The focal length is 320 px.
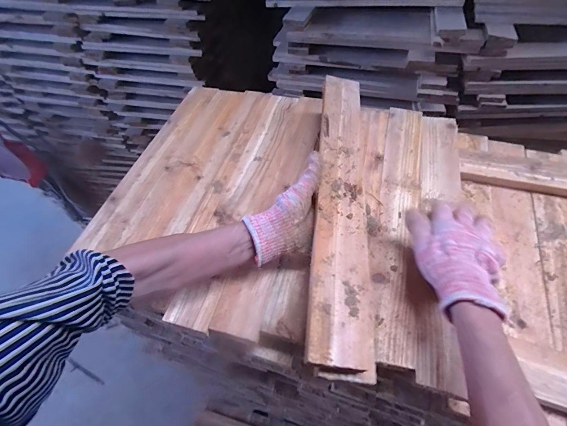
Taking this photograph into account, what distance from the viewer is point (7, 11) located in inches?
50.66

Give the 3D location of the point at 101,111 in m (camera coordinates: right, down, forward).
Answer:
(-0.884, -0.495, 1.564)

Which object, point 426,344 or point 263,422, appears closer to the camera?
point 426,344

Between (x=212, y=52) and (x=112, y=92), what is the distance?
0.53 m

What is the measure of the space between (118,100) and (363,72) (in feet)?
3.75

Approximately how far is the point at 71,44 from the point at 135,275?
1415mm

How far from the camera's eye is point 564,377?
0.36m

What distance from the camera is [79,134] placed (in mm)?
1735

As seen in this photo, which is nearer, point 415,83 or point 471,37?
point 471,37

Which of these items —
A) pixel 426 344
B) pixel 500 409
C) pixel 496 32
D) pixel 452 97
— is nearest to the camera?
pixel 500 409

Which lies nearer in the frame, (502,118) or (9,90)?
(502,118)

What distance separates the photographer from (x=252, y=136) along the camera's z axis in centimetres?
61.6

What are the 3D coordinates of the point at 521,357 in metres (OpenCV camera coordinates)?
(0.279, 0.169, 0.377)

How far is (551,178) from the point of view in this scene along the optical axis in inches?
21.17

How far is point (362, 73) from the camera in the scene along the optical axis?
2.972 ft

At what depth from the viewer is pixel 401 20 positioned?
84.5cm

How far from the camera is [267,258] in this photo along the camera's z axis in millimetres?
404

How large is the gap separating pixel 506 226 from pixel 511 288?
11.3 cm

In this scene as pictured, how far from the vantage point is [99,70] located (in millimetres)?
1357

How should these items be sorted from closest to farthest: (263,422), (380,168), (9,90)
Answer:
(380,168) → (263,422) → (9,90)

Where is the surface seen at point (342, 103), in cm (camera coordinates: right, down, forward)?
(10.0, -18.6, 54.5)

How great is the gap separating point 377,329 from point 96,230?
433 mm

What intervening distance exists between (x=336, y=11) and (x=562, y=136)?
72.7cm
